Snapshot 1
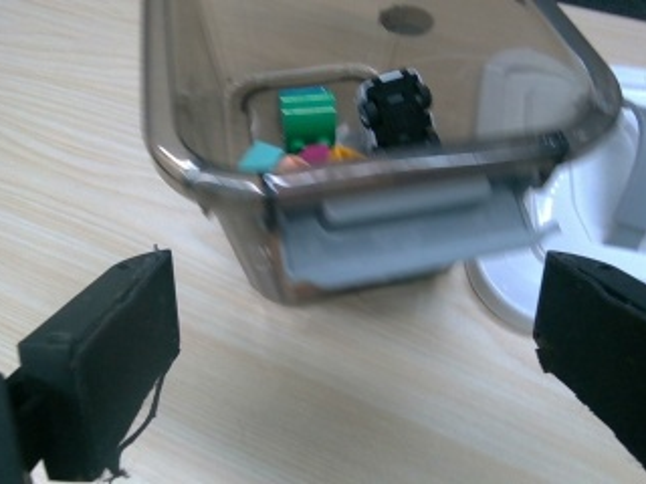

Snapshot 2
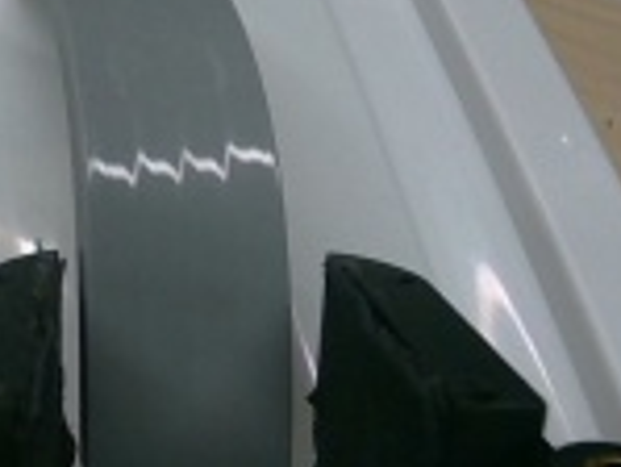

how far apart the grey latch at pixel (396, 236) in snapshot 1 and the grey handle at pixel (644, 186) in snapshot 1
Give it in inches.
About 7.7 inches.
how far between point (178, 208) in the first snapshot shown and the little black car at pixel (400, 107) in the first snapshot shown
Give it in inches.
Close to 6.0 inches.
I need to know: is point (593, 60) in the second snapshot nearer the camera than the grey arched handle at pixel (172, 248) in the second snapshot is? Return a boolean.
False
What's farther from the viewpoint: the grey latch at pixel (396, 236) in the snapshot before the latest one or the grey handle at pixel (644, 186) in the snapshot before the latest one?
The grey handle is farther.
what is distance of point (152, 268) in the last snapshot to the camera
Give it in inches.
Close to 4.0 inches.
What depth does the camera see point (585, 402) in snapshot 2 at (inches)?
It's roughly 7.6 inches from the lens.
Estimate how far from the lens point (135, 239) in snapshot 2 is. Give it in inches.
About 4.1 inches.
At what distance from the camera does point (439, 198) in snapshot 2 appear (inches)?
8.5 inches.
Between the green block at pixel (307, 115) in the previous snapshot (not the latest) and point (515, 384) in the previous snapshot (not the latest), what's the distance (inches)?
Just about 7.1 inches.
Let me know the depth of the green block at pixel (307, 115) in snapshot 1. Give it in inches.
Roughly 9.7 inches.
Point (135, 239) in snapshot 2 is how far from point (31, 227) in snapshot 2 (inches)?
It comes to 3.8 inches.
